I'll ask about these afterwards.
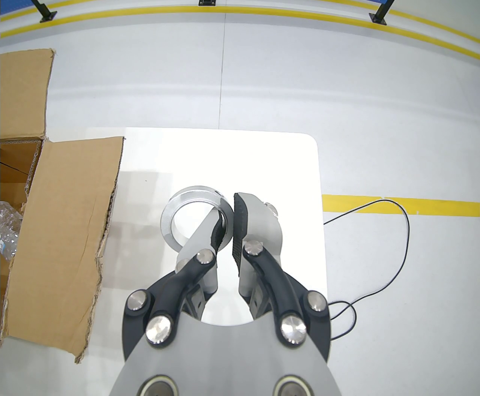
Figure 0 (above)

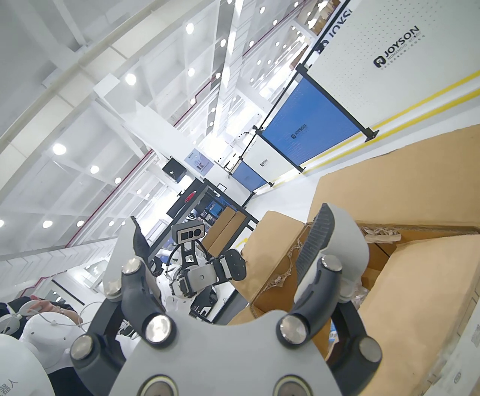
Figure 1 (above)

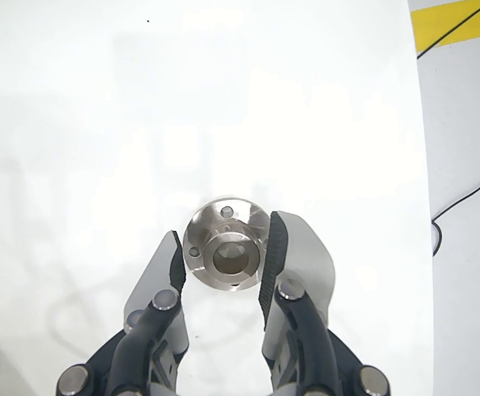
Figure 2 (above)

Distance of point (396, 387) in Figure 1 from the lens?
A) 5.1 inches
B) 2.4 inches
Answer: A
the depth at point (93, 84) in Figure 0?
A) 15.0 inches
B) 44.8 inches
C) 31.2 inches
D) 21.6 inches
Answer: B
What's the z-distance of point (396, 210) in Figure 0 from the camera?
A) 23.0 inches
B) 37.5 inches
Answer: B
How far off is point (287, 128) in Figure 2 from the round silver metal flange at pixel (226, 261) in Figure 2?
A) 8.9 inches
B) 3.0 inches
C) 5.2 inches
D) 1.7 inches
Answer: B
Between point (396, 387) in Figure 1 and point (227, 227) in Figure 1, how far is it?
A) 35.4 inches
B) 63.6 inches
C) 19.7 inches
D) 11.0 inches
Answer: A
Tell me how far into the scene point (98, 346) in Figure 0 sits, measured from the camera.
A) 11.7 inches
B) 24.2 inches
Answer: A
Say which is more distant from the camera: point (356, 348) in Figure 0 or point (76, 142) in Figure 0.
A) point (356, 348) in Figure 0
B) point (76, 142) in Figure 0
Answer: A
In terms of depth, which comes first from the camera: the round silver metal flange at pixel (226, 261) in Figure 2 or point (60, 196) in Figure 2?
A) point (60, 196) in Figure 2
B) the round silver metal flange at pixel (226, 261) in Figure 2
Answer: B
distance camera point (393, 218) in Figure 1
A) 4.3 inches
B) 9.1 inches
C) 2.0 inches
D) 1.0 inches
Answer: B
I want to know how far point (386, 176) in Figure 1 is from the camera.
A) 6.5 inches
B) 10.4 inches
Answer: B
